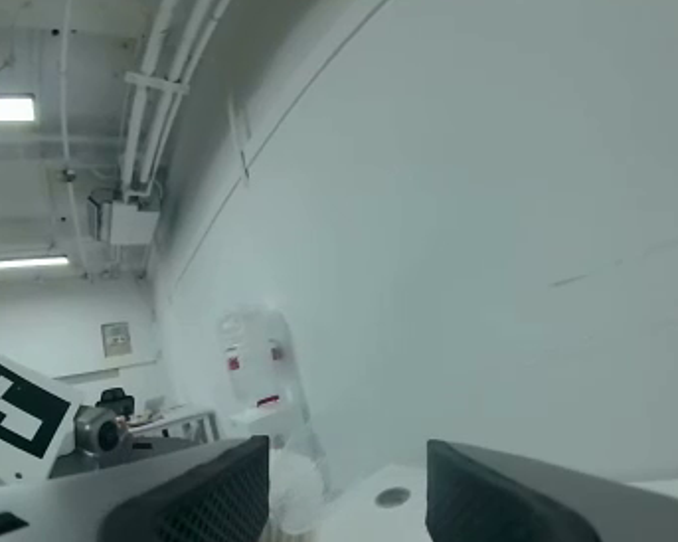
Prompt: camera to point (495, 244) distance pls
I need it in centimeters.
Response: 65.3 centimeters

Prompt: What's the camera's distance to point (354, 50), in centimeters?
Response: 97.8 centimeters

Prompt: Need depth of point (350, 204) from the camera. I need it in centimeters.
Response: 101.7 centimeters

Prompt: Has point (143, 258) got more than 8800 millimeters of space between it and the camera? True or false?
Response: false

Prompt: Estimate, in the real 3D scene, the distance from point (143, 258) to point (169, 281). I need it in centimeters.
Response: 133.5 centimeters

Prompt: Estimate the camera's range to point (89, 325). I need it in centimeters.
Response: 386.9 centimeters

